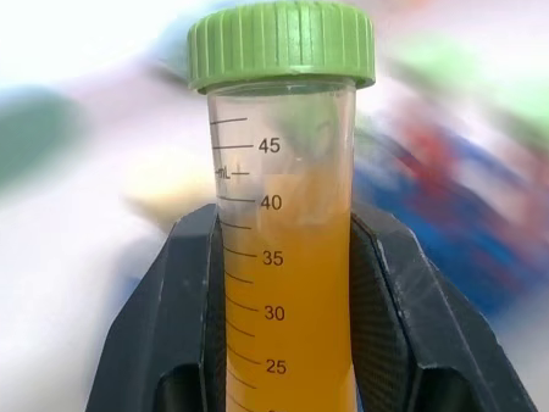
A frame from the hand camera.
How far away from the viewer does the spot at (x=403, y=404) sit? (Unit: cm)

6.4 centimetres, roughly.

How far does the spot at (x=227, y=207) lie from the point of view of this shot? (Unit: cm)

Maybe 8.6 centimetres.

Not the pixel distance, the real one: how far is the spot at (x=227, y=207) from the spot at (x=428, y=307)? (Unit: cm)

Estimated: 3.7 centimetres.

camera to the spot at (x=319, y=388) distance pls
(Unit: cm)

I'd estimate 8.8 centimetres.

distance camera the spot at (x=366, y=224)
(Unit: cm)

Estimated at 8.5 centimetres.

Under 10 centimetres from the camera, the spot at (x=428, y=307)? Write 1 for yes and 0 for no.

1

